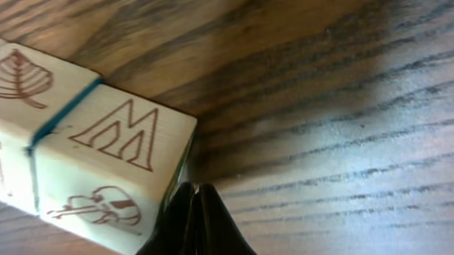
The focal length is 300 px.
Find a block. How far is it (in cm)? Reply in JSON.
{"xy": [109, 157], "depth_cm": 7.0}
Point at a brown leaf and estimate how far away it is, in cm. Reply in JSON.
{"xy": [14, 79], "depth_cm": 7.9}
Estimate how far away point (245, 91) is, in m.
0.078
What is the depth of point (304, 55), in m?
0.069
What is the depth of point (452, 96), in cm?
6.5
